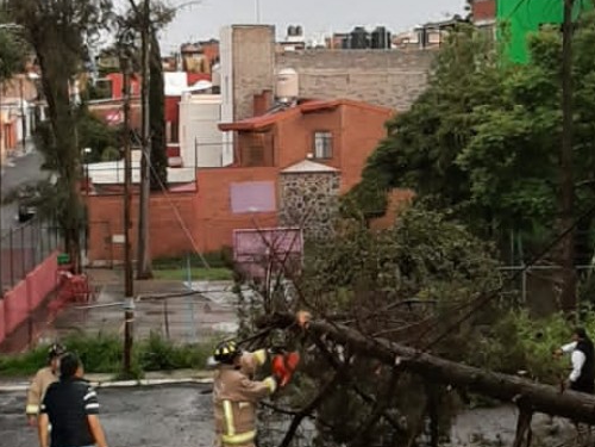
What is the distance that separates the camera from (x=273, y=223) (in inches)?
2312

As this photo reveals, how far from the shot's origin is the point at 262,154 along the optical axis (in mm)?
63345

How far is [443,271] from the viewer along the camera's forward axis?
21642 millimetres

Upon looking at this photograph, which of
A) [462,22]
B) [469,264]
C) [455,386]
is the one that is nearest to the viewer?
[455,386]

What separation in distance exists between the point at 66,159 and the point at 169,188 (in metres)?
10.4

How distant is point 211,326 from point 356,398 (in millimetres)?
23403

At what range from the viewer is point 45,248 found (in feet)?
169

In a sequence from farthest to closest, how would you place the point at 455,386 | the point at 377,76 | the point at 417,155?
the point at 377,76 → the point at 417,155 → the point at 455,386

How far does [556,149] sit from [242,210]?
72.6 feet

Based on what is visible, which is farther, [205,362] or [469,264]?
[205,362]

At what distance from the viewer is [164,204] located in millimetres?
61488

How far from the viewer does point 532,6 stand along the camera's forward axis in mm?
63315

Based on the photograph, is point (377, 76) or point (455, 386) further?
point (377, 76)

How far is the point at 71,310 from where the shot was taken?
4125 centimetres

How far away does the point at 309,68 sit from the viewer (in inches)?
2949

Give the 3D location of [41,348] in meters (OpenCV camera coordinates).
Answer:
(-5.34, 2.60, 29.45)

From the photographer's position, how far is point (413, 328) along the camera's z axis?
44.6 feet

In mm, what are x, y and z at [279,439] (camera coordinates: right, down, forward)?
(-188, 2200, 14452)

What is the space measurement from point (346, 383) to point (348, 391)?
22 cm

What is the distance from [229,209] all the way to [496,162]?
25.7 meters

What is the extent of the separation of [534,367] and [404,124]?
1010 inches

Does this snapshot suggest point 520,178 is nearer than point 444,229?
No

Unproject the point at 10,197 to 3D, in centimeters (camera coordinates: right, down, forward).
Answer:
(-1267, -115, 6231)
